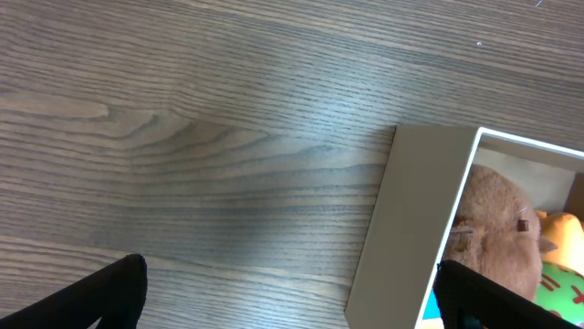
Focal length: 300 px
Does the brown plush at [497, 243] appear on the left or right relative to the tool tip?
right
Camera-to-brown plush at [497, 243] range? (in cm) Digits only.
16.8
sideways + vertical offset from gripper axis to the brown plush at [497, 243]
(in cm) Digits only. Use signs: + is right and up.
(11.8, -4.2)
